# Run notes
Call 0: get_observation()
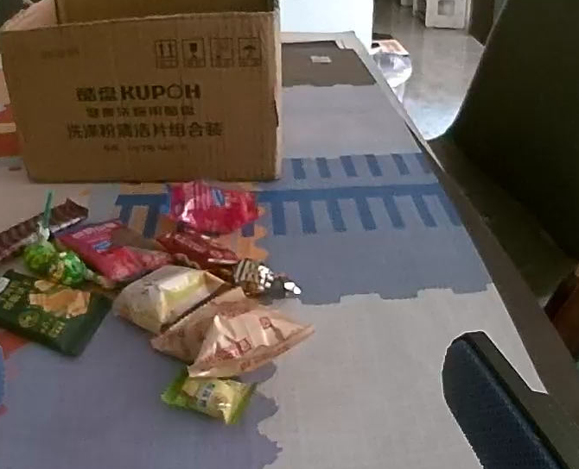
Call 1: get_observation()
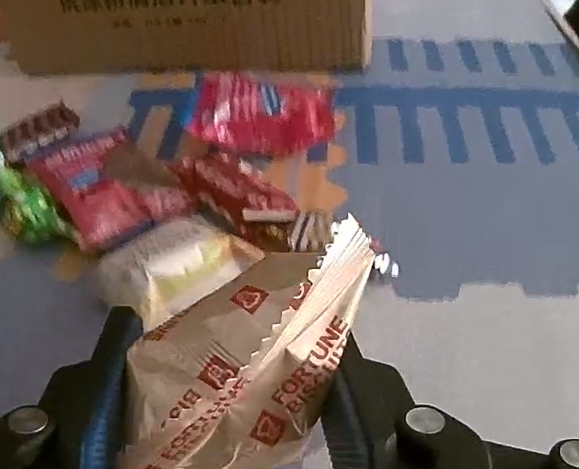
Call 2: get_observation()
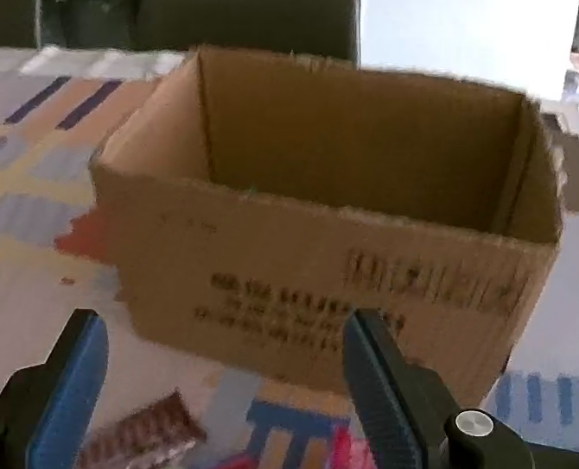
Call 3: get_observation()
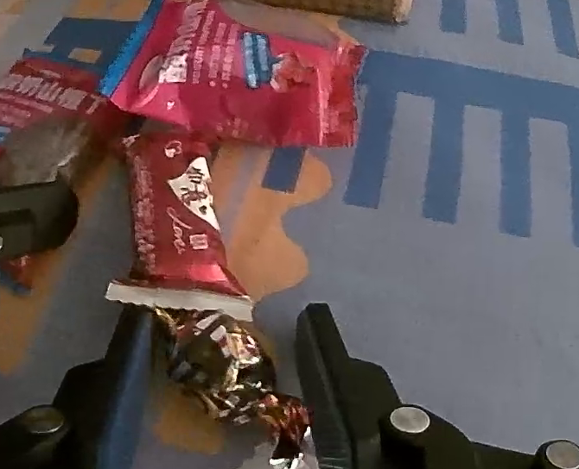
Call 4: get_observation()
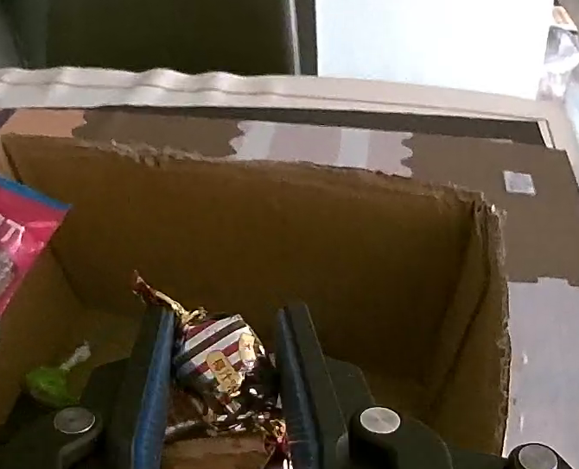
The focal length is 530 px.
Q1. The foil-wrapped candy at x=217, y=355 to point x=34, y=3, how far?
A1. About 72.6 inches apart.

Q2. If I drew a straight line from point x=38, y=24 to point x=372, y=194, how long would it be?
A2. The distance is about 70.8 inches.

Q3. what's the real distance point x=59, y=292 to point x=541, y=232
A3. Approximately 13.7 inches.

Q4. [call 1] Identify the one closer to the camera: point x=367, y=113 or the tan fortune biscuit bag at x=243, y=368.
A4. The tan fortune biscuit bag at x=243, y=368, by the look of it.

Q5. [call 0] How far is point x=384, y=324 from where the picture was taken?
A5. It's about 12.9 inches away.

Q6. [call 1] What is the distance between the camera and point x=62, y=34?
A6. Approximately 11.5 inches.

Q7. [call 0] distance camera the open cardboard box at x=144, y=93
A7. Somewhere near 15.8 inches.

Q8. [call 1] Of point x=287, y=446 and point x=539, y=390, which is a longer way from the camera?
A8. My answer is point x=539, y=390.

